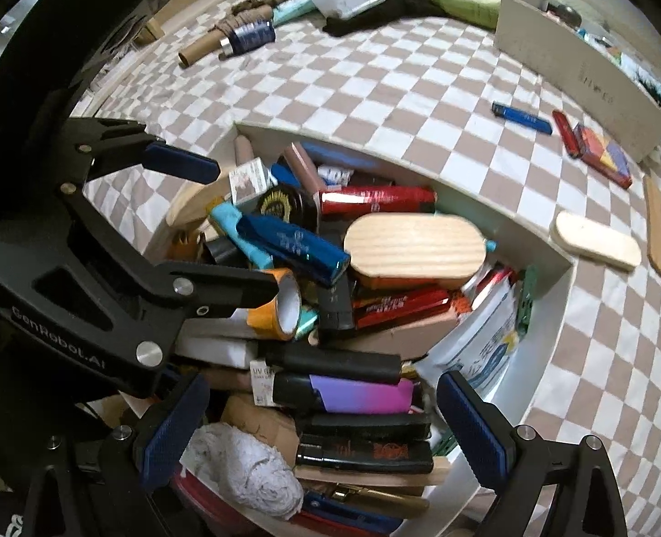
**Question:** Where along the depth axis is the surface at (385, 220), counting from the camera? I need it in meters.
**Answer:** Looks like 0.177 meters.

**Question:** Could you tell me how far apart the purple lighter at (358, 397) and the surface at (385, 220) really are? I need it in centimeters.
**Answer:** The distance is about 10.9 centimeters.

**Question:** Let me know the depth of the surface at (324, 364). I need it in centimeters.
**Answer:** Looks like 14.5 centimeters.

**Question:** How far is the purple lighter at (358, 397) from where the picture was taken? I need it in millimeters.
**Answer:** About 142 millimeters from the camera.

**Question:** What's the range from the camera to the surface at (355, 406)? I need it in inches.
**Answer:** Roughly 5.5 inches from the viewpoint.

